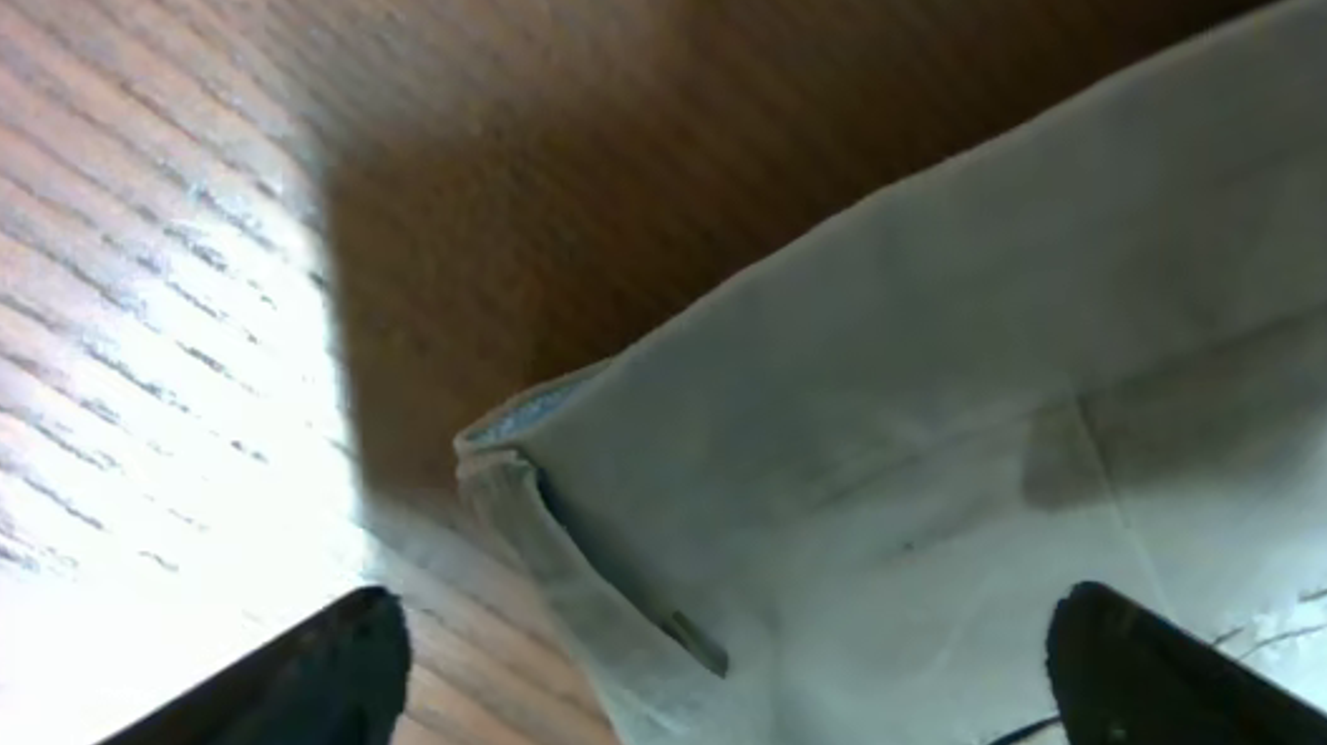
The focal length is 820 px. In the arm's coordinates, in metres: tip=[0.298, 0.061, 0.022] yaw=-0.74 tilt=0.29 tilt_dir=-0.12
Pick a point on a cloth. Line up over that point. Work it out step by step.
Cloth: at (1131, 363)
Going straight down, the gripper lands at: (670, 488)
Gap right in the image ≈ 0.080 m
Gap up in the image ≈ 0.016 m
Image right, in the arm's axes = (cos(yaw), sin(yaw)) = (cos(-0.74), sin(-0.74)) = (0.738, -0.674)
Image up, in the arm's axes = (-sin(yaw), cos(yaw)) = (0.674, 0.738)
Move = gap right × image right + gap up × image up = 0.080 × (0.738, -0.674) + 0.016 × (0.674, 0.738) = (0.070, -0.042) m
New position = tip + move = (0.298, 0.061) + (0.070, -0.042) = (0.368, 0.019) m
Length of the move = √(0.070² + (-0.042)²) = 0.082 m
Lined up already (within 0.02 m)? 0.082 ≥ 0.02, so no
